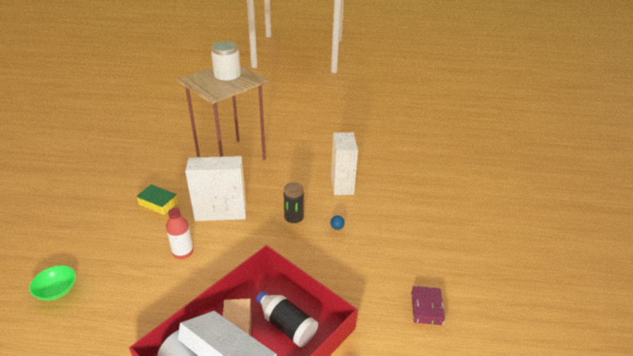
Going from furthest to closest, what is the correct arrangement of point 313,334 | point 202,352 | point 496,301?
1. point 496,301
2. point 313,334
3. point 202,352

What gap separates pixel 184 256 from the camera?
127.1 cm

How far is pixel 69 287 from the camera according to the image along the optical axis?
115.0 cm

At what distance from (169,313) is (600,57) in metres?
2.403

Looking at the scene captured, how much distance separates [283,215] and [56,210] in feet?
2.253

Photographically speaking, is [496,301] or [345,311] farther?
[496,301]

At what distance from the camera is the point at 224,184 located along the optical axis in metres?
1.314

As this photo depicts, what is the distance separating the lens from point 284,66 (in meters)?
2.234

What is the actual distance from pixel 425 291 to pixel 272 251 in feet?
1.312

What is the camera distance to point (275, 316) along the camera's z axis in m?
1.072

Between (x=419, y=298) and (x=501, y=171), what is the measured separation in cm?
68.0

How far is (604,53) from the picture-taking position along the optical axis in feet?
8.023

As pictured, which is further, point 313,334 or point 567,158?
point 567,158

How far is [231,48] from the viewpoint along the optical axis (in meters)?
1.398

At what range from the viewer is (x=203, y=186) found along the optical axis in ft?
4.313

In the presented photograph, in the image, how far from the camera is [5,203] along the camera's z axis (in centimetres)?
143.4

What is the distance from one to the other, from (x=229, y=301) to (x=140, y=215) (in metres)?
0.476

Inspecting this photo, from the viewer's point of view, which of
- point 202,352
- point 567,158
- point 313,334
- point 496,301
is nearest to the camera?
point 202,352

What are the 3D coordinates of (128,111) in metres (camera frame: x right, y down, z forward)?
(-0.754, -0.265, 1.876)

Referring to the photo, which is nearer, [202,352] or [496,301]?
[202,352]

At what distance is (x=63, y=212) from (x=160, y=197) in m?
0.290

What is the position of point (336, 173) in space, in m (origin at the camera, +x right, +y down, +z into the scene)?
(0.062, -0.014, 1.446)

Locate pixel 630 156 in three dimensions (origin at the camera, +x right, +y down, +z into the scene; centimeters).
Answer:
(114.5, -7.9, 170.8)
